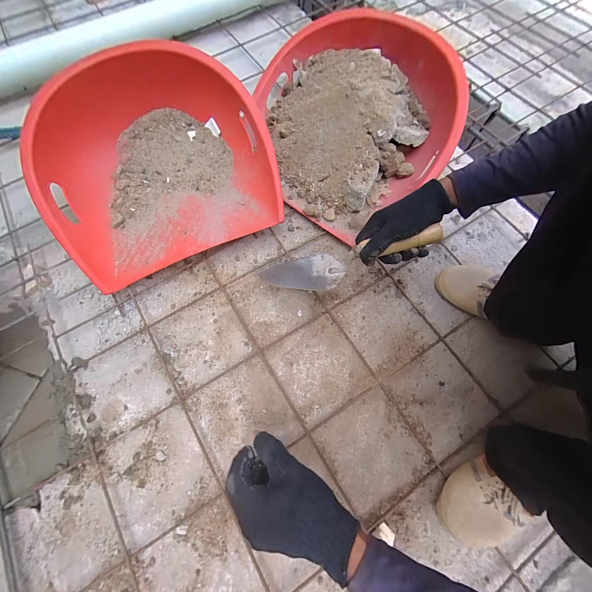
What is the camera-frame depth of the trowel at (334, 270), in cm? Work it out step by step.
Edge pixels: (262, 283), (443, 236)
Real span parallel to the image plane ≈ 31.9 cm
Apparent span = √((443 − 262)² + (283 − 236)²) = 187 px
Focal length ≈ 270 px
Depth = focal length × real span ÷ apparent span = 270 × 31.9 ÷ 187 = 46.1 cm
